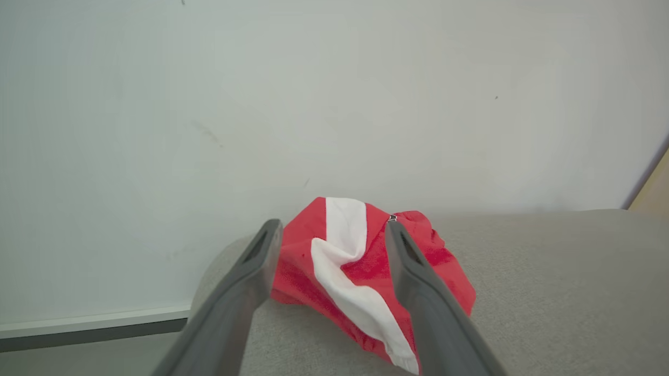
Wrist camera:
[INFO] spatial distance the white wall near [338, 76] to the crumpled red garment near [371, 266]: 32.7cm
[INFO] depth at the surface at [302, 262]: 17.1cm
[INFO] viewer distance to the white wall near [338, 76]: 42.2cm
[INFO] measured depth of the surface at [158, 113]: 37.2cm
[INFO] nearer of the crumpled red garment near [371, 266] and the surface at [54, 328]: the crumpled red garment near [371, 266]
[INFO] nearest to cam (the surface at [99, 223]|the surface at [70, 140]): the surface at [70, 140]
